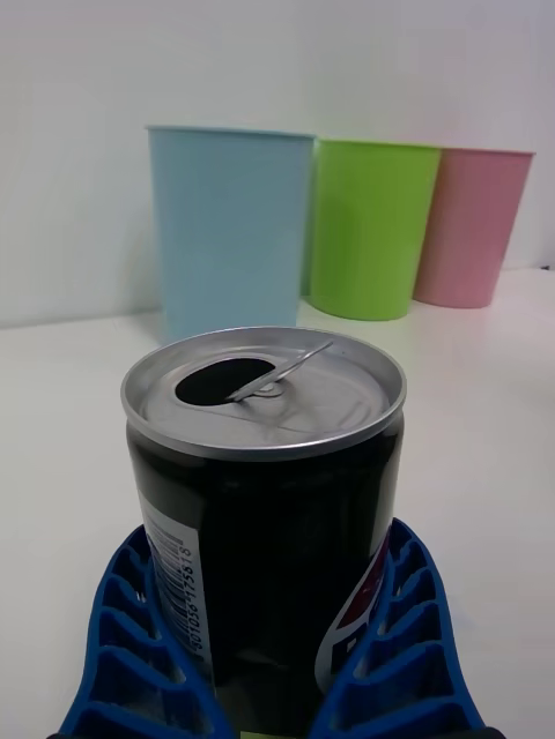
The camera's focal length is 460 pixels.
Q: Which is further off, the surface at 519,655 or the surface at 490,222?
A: the surface at 490,222
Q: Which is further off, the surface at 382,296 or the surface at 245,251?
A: the surface at 382,296
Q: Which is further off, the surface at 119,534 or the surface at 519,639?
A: the surface at 119,534
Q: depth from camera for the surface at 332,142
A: approximately 559 mm
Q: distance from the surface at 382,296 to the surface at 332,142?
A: approximately 204 mm
